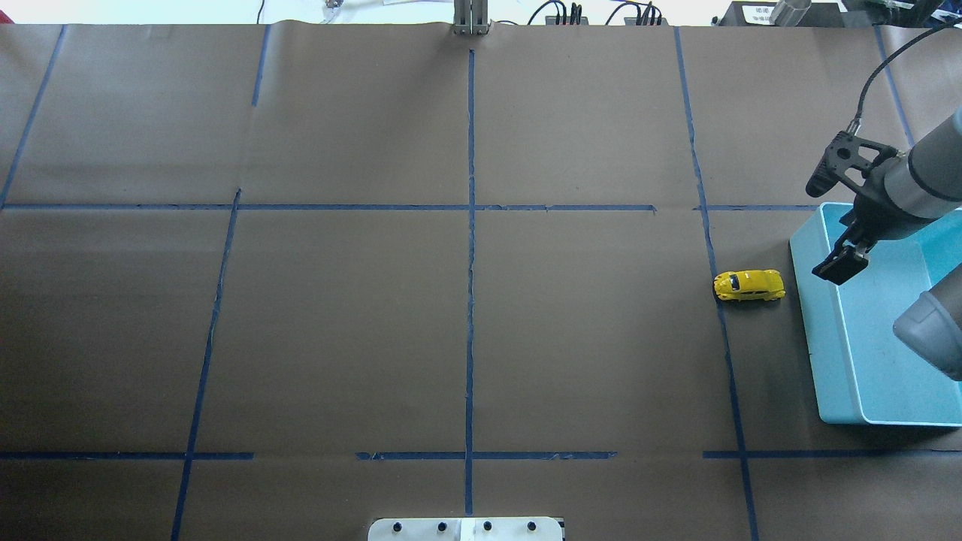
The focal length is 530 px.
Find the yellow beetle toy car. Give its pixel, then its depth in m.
(760, 284), 0.809 m
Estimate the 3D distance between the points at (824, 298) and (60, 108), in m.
1.33
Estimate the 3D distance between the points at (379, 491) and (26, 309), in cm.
62.7
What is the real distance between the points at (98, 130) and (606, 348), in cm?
96.5
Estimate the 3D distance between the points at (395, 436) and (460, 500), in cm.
12.8
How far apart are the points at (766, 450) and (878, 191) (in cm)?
39.8
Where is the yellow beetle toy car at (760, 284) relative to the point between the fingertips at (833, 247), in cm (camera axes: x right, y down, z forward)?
-6.0, 5.3, 8.0
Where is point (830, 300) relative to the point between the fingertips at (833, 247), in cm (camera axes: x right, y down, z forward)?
1.0, 7.4, 2.3
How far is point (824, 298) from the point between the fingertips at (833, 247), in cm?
8.6
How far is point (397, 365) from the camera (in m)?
0.80
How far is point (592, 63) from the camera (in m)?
1.02
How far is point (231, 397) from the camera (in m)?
0.79
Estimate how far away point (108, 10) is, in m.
1.19
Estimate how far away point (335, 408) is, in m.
0.78
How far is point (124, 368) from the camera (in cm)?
79.4
